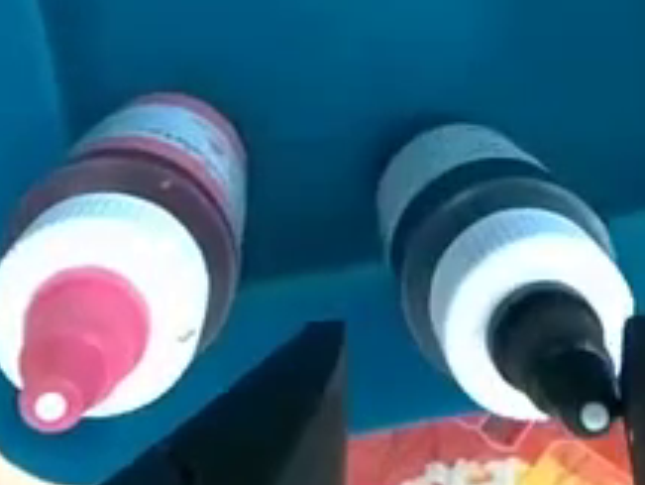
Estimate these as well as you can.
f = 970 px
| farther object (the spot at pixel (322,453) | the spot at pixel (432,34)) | spot at pixel (432,34) |
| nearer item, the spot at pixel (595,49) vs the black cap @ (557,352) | black cap @ (557,352) |
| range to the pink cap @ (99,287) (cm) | 12.9 |
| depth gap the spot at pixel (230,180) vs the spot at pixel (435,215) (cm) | 3.0 |
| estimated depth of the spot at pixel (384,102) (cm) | 22.0 |
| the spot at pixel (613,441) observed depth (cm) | 23.4 |
